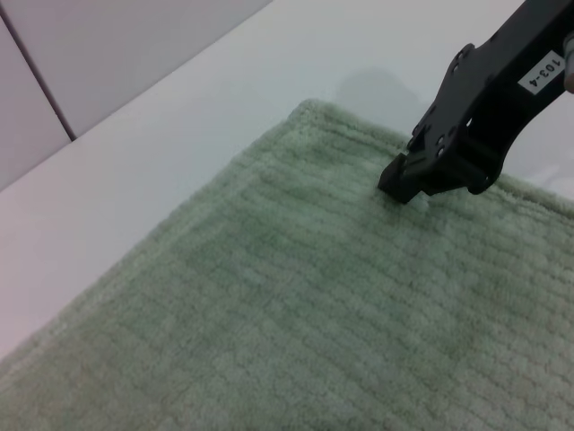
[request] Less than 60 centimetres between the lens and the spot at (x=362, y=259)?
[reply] Yes.
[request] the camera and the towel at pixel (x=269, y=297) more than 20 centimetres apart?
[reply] Yes.
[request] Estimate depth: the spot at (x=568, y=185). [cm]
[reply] 29.4 centimetres.
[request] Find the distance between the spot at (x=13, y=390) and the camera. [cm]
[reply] 26.1 centimetres.
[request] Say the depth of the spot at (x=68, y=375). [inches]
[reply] 10.3 inches.
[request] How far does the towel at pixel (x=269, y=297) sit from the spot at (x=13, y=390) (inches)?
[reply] 5.1 inches.
